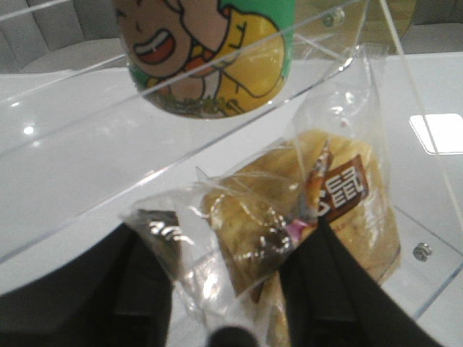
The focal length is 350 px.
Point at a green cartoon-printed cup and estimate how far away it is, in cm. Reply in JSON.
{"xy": [210, 50], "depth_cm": 10.8}
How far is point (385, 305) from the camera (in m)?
0.076
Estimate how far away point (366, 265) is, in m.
0.140
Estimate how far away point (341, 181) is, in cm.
12.4
